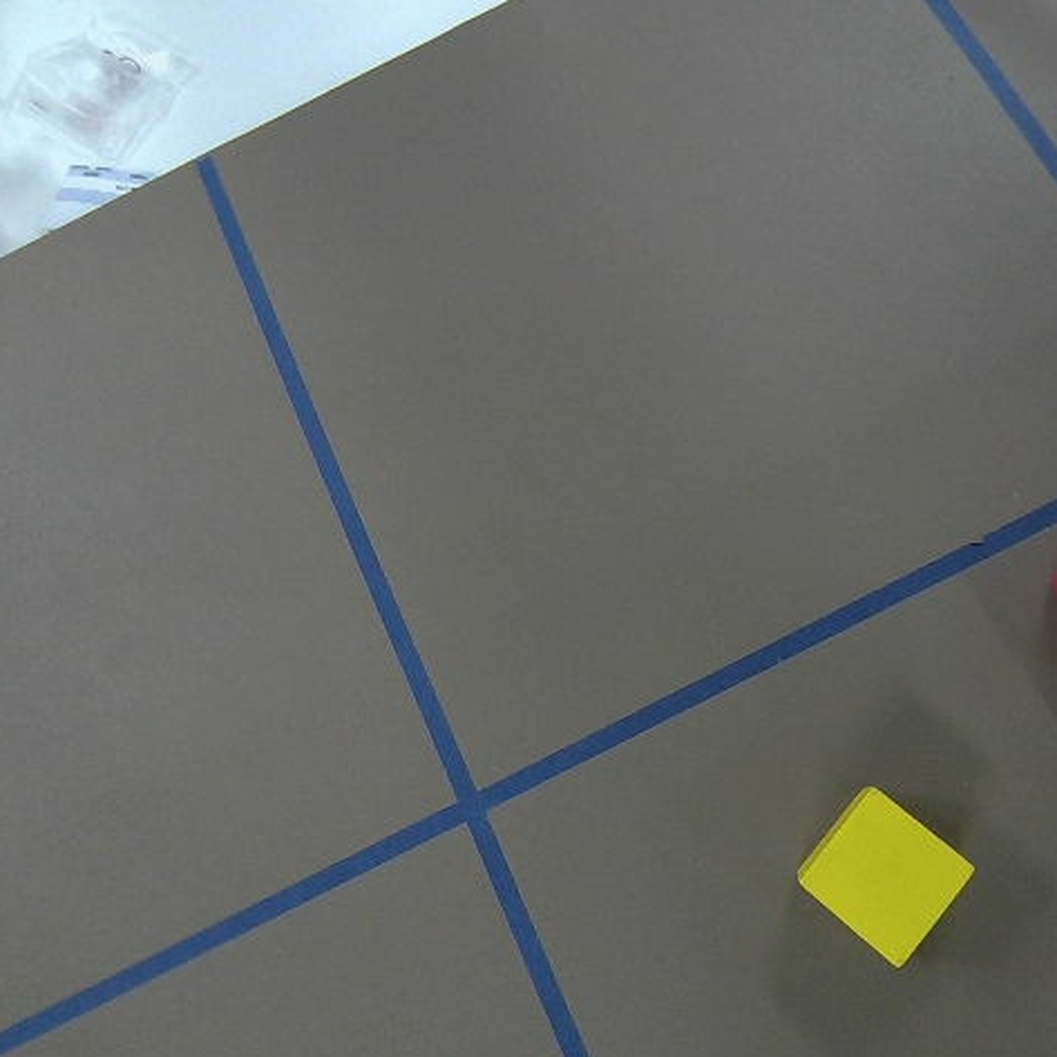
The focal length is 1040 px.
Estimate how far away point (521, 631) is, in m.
0.504
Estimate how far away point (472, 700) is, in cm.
49.8
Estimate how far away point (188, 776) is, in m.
0.507
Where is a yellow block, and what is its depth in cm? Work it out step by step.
Position in the image: (881, 868)
Opposite edges: (845, 922), (922, 827)
Apparent size = √((922 − 845)² + (922 − 827)²) = 122 px
True size ≈ 4.8 cm
Depth = focal length × true size ÷ apparent size = 1040 × 4.8 ÷ 122 = 40.9 cm
